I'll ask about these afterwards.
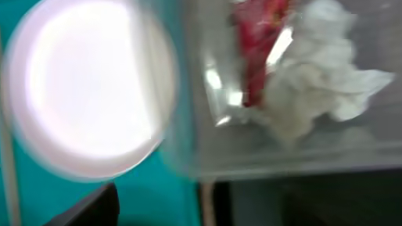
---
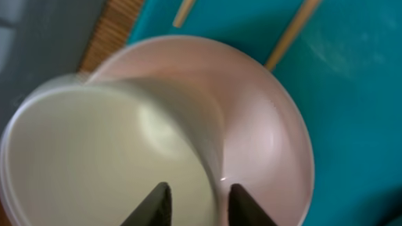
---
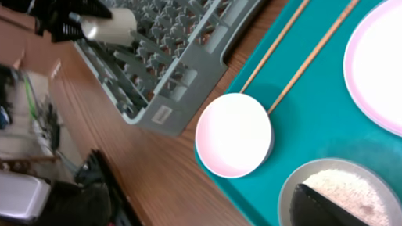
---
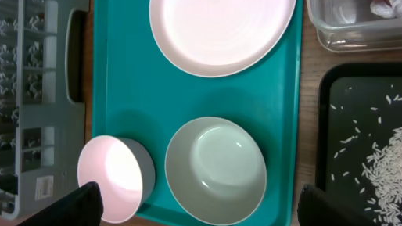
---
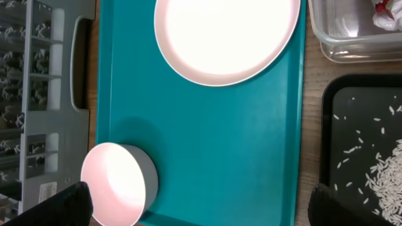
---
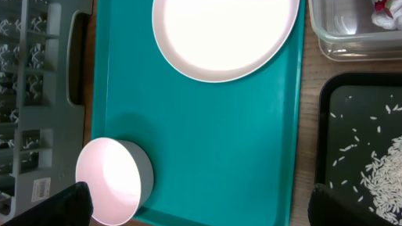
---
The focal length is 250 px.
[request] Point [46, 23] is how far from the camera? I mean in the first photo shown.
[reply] It's 25.2 cm away.
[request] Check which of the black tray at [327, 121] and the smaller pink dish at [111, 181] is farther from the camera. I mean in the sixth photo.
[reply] The smaller pink dish, it's more distant.
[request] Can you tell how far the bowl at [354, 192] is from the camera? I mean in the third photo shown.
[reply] I'd say 29.7 cm.
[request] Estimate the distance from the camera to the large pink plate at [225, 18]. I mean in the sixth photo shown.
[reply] Depth: 31.3 cm.
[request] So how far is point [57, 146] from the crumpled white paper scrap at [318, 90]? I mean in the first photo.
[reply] About 25.8 cm, straight-line.
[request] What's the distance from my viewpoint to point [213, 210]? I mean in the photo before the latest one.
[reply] Estimated at 33.7 cm.
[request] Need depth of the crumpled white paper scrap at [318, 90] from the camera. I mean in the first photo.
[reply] It's roughly 17.4 cm from the lens.
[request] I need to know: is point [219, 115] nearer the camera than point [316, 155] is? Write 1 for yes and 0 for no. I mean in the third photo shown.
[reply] 0
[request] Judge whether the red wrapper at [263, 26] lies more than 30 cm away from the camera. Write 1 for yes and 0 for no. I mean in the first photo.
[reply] 0
